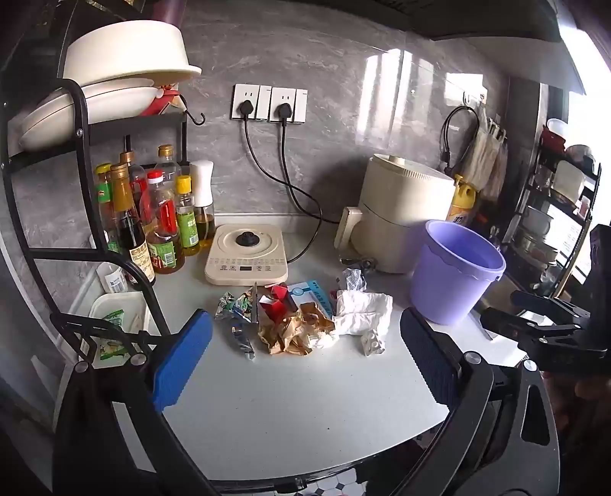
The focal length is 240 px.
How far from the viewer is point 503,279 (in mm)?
612

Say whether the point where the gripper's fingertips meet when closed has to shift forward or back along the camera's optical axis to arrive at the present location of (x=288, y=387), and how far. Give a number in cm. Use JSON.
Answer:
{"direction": "forward", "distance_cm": 15.7}

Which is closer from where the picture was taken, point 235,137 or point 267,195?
point 235,137

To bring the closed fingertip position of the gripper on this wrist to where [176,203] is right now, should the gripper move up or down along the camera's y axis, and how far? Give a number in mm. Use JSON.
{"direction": "up", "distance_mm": 124}

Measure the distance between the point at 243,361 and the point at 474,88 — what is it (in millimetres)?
1045

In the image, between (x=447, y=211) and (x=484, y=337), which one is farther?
(x=447, y=211)

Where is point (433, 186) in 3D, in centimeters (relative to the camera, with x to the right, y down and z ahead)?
(27.1, -12.3, 43.3)

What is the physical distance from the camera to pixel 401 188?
0.44 m

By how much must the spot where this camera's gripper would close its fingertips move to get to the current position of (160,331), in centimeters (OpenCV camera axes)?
(-17.2, 6.9, 9.7)

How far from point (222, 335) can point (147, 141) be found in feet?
1.58

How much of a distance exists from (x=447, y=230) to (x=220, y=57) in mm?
663

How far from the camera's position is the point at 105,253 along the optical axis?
16.8cm

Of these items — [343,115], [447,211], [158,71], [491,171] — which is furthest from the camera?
[491,171]

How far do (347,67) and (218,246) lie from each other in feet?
1.81

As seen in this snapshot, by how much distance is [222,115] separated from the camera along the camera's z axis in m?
0.47

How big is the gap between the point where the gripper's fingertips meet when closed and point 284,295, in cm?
30.6

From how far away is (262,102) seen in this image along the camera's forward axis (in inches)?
18.44

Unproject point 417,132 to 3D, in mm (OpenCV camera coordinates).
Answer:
(343, -343, 601)

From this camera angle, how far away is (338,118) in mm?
540

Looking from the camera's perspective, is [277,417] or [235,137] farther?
[235,137]

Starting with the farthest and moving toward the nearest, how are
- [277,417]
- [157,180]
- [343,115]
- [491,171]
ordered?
1. [491,171]
2. [343,115]
3. [157,180]
4. [277,417]

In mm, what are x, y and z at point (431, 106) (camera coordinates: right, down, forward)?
(392, -430, 559)

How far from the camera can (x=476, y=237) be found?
43.9cm

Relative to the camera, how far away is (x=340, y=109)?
1.731ft

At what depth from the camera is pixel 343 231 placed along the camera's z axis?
54.8cm

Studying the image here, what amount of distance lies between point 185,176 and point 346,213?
370mm

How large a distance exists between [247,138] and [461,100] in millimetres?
718
